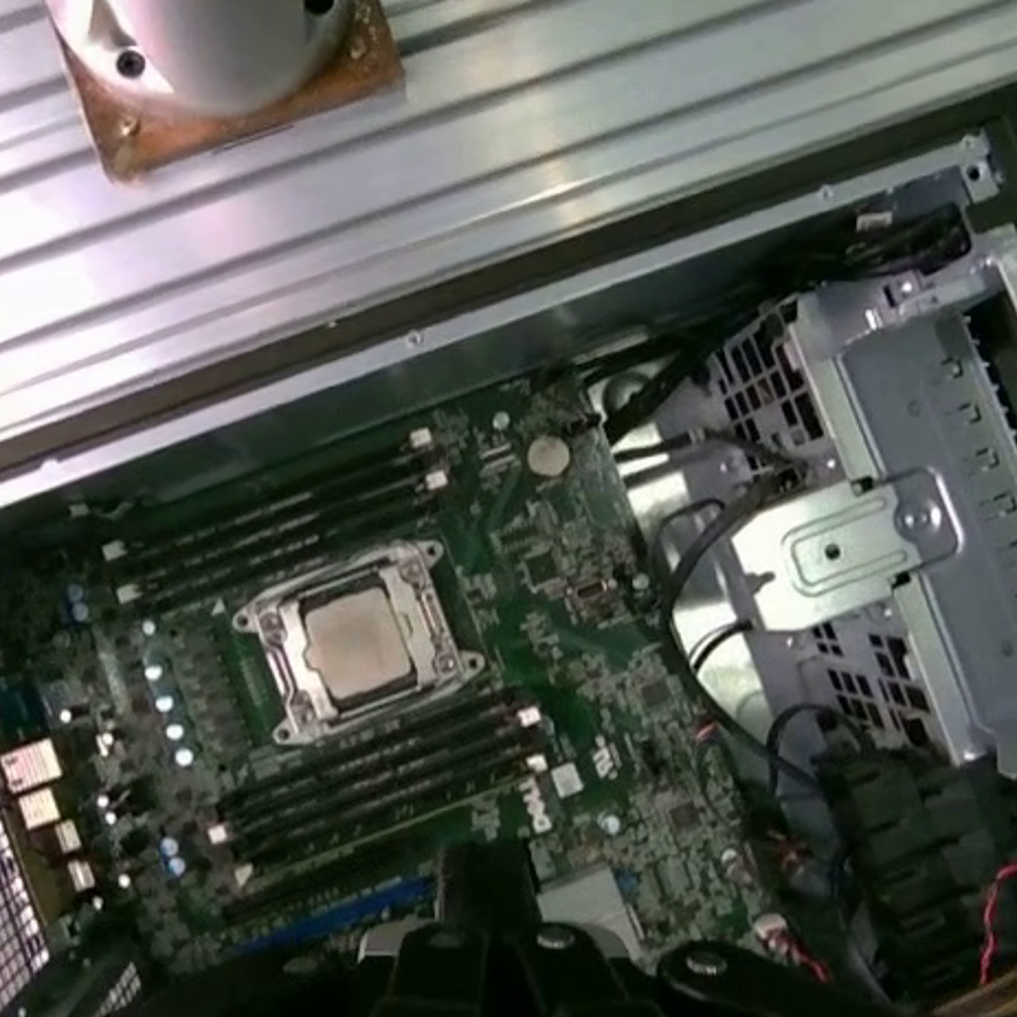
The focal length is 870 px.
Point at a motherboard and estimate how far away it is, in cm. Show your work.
Position in the image: (370, 653)
Edge pixels: (33, 840), (663, 651)
Span in pixels = √((663 - 33)² + (840 - 651)²) = 658 px
Real span ≈ 29.8 cm
Depth = focal length × real span / span in pixels = 870 × 29.8 / 658 = 39.4 cm
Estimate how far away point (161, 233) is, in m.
0.437
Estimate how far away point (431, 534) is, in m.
0.413
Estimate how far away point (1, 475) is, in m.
0.258
